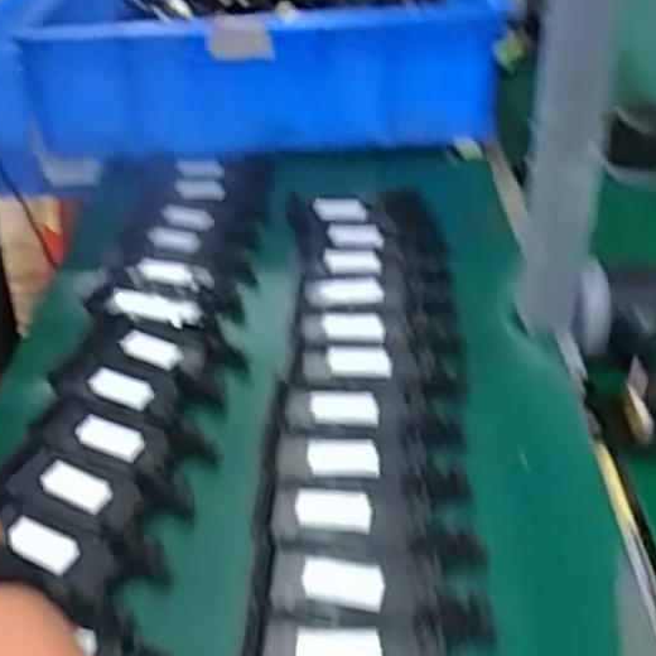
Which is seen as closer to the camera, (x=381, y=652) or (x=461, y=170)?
(x=381, y=652)

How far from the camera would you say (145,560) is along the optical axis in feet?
1.365

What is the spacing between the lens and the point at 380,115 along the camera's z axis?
2.487 ft

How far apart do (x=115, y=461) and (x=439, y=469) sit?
0.559 ft

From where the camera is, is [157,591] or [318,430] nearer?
[157,591]

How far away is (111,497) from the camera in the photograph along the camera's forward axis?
450 mm

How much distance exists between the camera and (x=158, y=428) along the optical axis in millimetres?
490

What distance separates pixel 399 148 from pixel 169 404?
0.369 m

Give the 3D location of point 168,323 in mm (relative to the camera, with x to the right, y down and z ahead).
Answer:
(-104, -3, 573)

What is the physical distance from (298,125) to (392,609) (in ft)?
1.622

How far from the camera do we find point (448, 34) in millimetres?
702

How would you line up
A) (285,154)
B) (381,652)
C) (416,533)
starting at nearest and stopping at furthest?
(381,652)
(416,533)
(285,154)

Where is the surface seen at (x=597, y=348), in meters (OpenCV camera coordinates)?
(0.159, 0.012, 0.547)

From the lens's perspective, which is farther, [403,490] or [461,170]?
[461,170]

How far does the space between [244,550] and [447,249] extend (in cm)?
29.4

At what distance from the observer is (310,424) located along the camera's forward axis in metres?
0.492

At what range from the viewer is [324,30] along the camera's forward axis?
0.711 m

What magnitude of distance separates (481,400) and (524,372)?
41 millimetres

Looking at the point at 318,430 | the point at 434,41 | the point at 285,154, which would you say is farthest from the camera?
the point at 285,154

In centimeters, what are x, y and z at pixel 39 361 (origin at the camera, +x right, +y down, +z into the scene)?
(-17.8, 2.1, 53.6)

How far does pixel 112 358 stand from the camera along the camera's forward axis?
54.4 cm

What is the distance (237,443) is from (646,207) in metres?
0.443

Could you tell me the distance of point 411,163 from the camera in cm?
76.8
